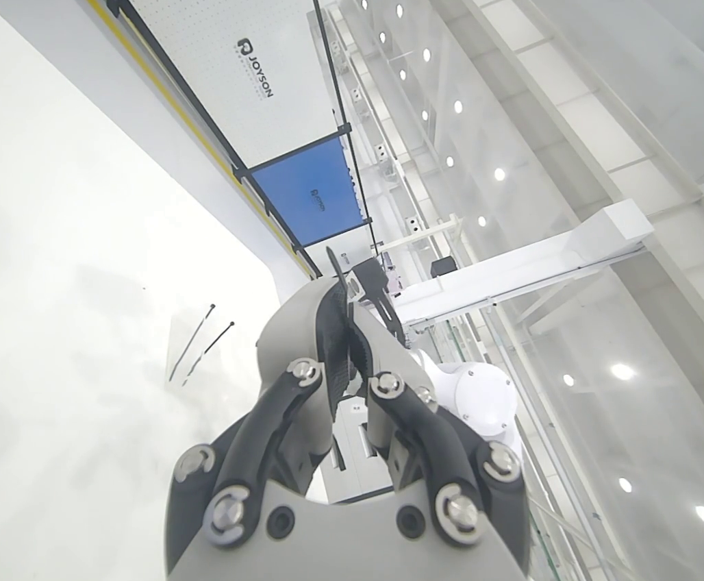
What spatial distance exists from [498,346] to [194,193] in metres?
4.855

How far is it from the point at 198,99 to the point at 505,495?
2080 millimetres

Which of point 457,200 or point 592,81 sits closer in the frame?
point 592,81

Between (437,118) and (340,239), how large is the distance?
3251 mm

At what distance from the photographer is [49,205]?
0.799 feet

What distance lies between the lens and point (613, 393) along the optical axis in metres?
3.709

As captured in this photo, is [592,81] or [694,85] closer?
[694,85]

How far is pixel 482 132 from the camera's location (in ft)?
14.257

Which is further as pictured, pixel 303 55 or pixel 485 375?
pixel 303 55

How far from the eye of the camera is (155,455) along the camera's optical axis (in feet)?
0.860

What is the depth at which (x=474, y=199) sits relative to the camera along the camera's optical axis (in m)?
4.872

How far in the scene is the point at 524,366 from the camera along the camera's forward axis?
4.779 metres

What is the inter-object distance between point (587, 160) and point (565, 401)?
318.0 cm

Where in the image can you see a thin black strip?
[333,266]

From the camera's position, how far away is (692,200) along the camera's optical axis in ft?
9.895

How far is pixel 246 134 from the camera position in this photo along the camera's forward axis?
182.4 centimetres

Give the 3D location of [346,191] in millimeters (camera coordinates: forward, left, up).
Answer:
(2390, 42, 778)

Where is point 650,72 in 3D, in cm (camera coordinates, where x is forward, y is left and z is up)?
(307.2, -291.5, 213.3)
